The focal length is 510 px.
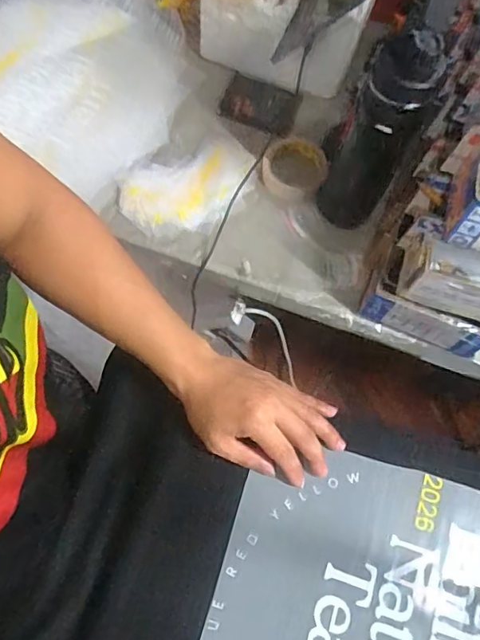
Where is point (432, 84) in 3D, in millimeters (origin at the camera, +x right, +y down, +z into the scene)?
(184, -226, 519)

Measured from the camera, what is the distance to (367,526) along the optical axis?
47.4 cm

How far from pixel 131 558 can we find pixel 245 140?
64.0 centimetres

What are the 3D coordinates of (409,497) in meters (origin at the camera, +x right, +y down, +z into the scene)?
(0.161, 0.171, 0.487)

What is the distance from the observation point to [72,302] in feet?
1.428

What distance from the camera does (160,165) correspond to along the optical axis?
30.64 inches

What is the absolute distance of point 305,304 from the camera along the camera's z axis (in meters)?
0.718

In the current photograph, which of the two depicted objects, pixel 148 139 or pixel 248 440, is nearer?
pixel 248 440

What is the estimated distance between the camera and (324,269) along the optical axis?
0.727m

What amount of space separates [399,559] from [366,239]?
0.441 metres

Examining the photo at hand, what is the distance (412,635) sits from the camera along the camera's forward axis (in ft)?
1.442

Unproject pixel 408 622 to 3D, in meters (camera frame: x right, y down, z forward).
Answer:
(0.148, 0.269, 0.443)

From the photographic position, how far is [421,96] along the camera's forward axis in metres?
0.536

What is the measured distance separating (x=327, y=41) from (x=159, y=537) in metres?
0.675

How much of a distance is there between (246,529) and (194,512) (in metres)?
0.051

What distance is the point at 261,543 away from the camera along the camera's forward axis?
18.06 inches

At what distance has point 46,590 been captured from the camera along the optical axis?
42.4cm

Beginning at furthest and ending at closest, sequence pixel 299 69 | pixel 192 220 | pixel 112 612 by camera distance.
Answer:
pixel 299 69
pixel 192 220
pixel 112 612

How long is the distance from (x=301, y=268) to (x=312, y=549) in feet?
1.287

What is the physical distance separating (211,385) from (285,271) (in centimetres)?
30.6

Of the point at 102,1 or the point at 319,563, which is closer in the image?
the point at 319,563

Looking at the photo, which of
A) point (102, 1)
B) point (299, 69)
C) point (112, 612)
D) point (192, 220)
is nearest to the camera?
point (112, 612)

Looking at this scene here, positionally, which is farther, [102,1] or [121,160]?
[102,1]
